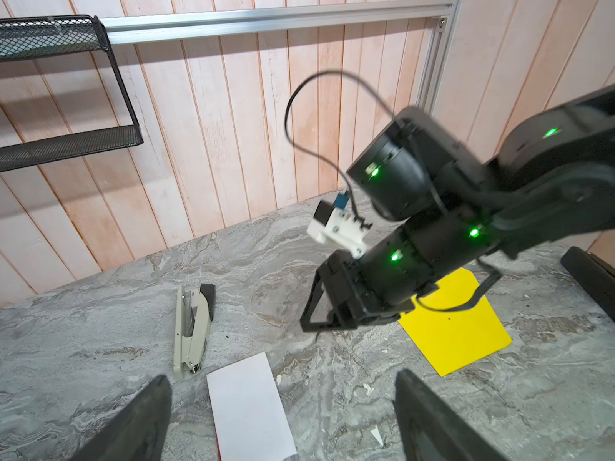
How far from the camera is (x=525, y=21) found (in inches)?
23.31

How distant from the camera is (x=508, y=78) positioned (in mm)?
642

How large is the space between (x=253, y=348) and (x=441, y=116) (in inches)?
30.39

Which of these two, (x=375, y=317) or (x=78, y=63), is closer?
(x=375, y=317)

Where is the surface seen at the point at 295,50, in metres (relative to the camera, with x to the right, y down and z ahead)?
(-0.030, -0.354, 0.553)

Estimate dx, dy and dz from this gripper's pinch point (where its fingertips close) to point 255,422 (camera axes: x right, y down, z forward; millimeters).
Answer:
(-55, 167, 215)

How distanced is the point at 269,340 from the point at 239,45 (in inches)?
19.86

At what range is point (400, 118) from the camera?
0.631 ft

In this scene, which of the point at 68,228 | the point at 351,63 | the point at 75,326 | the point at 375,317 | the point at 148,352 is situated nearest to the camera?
the point at 375,317

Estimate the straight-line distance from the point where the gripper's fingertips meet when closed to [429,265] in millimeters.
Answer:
175

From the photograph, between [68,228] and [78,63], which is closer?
[78,63]

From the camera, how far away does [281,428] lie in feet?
0.999

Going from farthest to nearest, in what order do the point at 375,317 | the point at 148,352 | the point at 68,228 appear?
1. the point at 68,228
2. the point at 148,352
3. the point at 375,317

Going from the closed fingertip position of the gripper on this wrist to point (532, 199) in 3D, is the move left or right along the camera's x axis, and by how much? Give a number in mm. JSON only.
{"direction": "right", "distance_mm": 143}

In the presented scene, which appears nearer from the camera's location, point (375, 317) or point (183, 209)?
point (375, 317)

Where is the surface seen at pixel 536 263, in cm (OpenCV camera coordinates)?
(42.5, 5.8, 52.8)

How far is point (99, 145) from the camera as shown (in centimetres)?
32.4

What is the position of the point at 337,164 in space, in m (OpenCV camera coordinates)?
(0.080, -0.174, 0.748)

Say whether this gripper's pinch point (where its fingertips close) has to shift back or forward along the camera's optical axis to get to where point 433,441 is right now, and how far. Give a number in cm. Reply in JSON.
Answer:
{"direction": "back", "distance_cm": 1.9}

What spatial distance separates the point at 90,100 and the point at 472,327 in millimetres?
700

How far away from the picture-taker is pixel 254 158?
60.8cm

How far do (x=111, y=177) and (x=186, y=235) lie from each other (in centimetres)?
18.7

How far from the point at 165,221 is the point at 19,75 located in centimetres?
30.4

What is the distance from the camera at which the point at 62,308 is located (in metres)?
0.431

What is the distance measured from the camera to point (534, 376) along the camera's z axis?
365 mm

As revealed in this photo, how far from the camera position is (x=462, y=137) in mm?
756

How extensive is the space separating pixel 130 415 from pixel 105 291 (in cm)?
53.0
